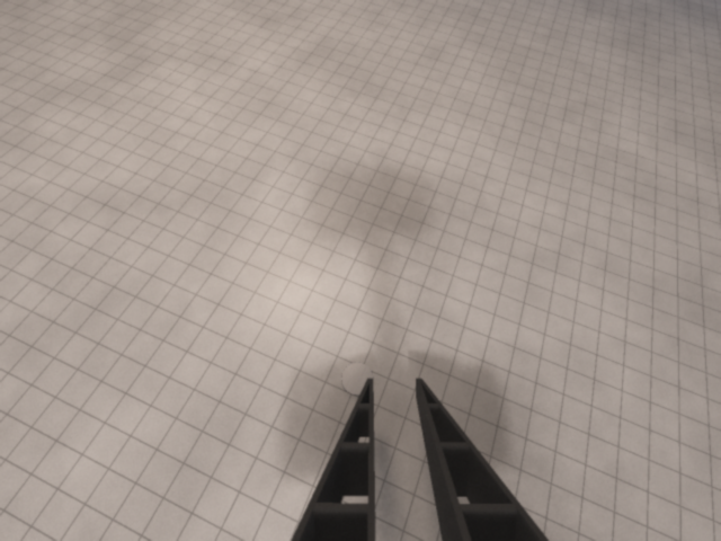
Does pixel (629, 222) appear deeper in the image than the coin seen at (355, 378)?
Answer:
Yep.
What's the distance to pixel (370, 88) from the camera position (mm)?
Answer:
Somewhere near 336 millimeters.
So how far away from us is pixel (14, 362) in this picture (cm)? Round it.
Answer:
About 21 centimeters from the camera.
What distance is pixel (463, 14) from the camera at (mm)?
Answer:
The depth is 406 millimeters.
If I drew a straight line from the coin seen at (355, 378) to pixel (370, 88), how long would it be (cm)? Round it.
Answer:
I'd say 26 centimeters.
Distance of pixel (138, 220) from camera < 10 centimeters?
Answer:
Nope.
